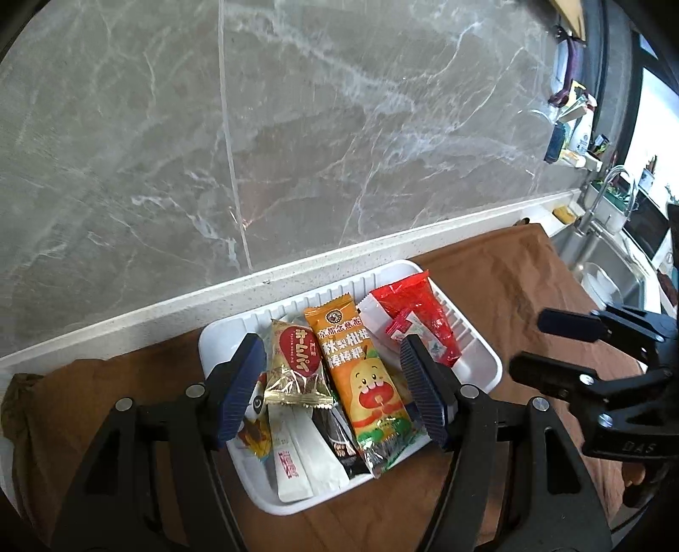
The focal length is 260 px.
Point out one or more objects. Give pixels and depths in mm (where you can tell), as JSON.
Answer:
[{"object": "grey marble wall", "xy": [340, 128], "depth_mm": 228}, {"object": "steel sink", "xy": [611, 263]}, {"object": "orange pear-cartoon packet", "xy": [361, 374], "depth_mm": 234}, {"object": "white ribbed tray", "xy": [480, 340], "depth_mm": 281}, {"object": "red bag", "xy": [420, 310], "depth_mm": 277}]

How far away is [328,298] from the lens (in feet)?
1.076

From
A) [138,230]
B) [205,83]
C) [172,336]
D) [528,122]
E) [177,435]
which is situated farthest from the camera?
[528,122]

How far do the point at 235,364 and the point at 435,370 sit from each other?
0.074m

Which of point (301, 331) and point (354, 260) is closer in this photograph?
point (301, 331)

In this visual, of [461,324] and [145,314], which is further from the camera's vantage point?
[461,324]

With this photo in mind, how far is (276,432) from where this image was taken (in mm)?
202

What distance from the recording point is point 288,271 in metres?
0.290

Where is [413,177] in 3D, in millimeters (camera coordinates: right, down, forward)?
(100, -119, 307)

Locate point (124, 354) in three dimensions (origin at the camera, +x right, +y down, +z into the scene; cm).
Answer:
(-27.4, 10.9, 25.1)

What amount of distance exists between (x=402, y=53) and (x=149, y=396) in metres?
0.475

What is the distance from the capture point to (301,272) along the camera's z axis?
0.972ft

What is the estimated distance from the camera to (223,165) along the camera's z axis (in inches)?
8.12

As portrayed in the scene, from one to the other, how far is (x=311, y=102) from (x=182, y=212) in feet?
0.515

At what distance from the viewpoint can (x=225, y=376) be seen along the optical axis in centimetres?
8.2

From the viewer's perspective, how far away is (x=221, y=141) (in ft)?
0.636

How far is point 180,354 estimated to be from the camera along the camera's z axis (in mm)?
272

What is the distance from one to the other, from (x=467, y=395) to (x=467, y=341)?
263 mm
